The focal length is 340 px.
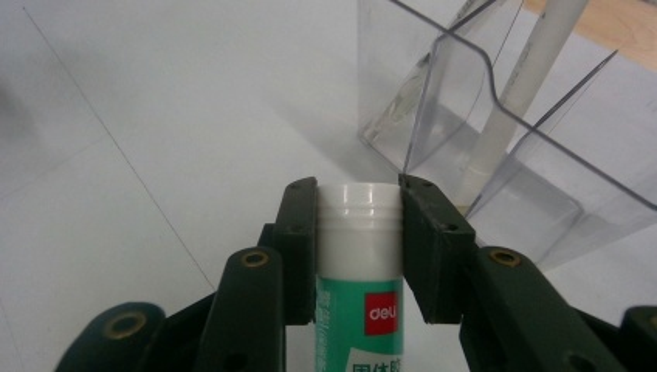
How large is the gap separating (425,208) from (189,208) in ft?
0.516

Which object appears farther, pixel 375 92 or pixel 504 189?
pixel 375 92

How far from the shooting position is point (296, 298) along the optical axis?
0.075 meters

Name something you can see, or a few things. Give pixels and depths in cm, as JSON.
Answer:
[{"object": "glue stick", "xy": [358, 256], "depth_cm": 8.8}, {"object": "white pen", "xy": [515, 86], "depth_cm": 13.9}]

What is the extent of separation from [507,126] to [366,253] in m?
0.068

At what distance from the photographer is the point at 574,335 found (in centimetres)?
5.0

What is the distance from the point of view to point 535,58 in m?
0.130

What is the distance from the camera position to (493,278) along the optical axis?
63 millimetres

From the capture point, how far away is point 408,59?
0.132m

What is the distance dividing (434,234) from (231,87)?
0.209 meters

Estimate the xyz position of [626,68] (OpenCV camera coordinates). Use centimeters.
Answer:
(20.2, -7.9, 22.6)

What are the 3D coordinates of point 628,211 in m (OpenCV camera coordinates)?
(0.088, 0.008, 0.098)

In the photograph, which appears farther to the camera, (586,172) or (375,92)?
(375,92)

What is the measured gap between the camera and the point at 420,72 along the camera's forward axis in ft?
0.428

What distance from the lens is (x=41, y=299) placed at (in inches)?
7.05

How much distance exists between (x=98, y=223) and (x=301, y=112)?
141mm

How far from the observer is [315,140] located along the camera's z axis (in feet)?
0.709

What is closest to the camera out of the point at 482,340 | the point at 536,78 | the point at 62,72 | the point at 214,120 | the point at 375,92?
the point at 482,340
